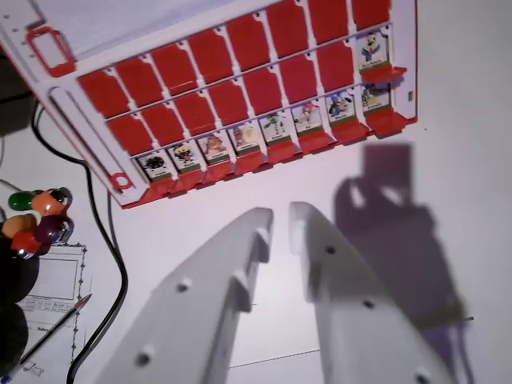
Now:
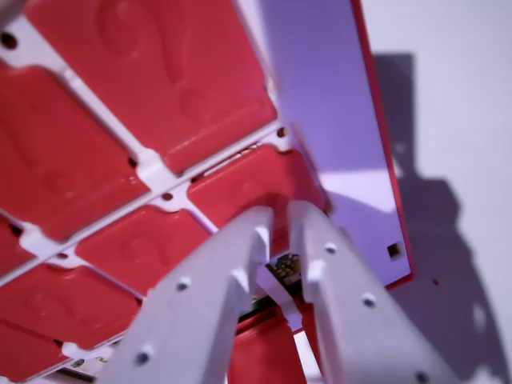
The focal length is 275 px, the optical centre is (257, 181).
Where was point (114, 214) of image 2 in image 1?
[333, 39]
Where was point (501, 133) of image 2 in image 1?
[468, 72]
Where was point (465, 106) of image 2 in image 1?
[454, 59]
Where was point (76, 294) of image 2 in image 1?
[304, 70]
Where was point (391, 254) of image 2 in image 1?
[409, 101]
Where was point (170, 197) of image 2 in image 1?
[348, 40]
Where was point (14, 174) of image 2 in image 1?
[320, 16]
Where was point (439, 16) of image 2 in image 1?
[451, 19]
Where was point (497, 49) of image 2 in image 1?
[474, 37]
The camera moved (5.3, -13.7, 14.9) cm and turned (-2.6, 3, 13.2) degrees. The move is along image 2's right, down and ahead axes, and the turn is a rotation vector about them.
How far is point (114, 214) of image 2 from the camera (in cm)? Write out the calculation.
Match in image 1: (333, 39)
Lens distortion: small
Without the rotation = (333, 39) rotated by (2.6, -3, -13.2) degrees = (283, 12)
Shift in y = 12 - 214 = -202 px
Pixels from centre = 12 - 181 = -169 px
Depth = (focal length * move down - pixels from centre * move ahead) / shift = (275 * (-13.7) - (-169) * 14.9) / (-202) = (-3767.5 - (-2518.1)) / (-202) = -1249.4 / (-202) = 6.2 cm
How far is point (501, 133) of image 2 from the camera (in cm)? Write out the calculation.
Match in image 1: (468, 72)
Lens distortion: small
Without the rotation = (468, 72) rotated by (2.6, -3, -13.2) degrees = (420, 18)
Shift in y = 18 - 133 = -115 px
Pixels from centre = 18 - 181 = -163 px
Depth = (focal length * move down - pixels from centre * move ahead) / shift = (275 * (-13.7) - (-163) * 14.9) / (-115) = (-3767.5 - (-2428.7)) / (-115) = -1338.8 / (-115) = 11.6 cm
